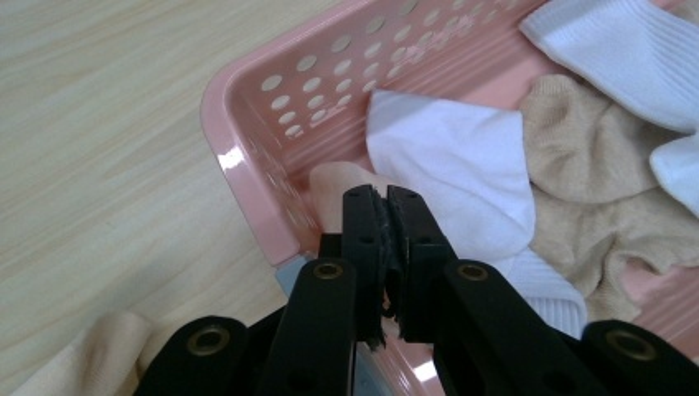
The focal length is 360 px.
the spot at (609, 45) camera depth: 19.3 centimetres
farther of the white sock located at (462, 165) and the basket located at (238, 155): the white sock
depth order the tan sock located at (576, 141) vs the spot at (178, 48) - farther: the spot at (178, 48)
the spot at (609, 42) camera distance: 19.4 centimetres
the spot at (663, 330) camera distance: 18.5 centimetres
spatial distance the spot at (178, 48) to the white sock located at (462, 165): 17.6 centimetres
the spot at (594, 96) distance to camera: 19.1 centimetres
